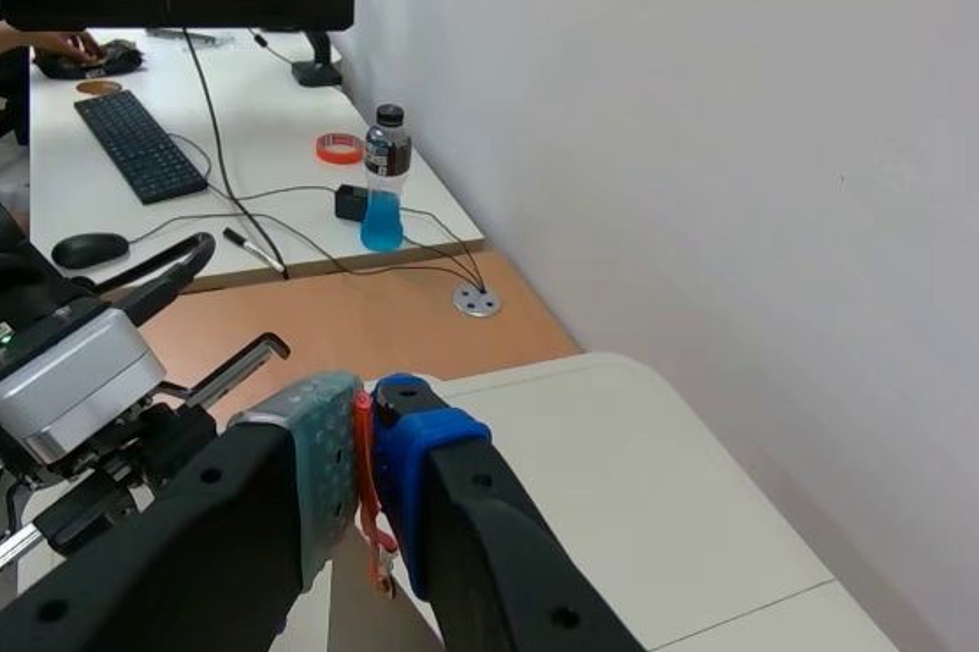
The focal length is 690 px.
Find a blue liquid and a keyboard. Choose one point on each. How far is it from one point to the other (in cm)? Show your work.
Blue liquid: pixel (382, 231), depth ≈ 109.6 cm
Keyboard: pixel (160, 173), depth ≈ 116.6 cm
Difference in the image plane ≈ 40.1 cm
Depth difference = 116.6 − 109.6 = 7.0 cm
Distance = √(difference in the image plane² + depth difference²) = √(40.1² + 7.0²) = 40.7 cm
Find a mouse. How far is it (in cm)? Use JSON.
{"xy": [81, 252], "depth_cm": 98.3}
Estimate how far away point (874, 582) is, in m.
0.629
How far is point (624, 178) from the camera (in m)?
0.839
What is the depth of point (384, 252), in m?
1.094
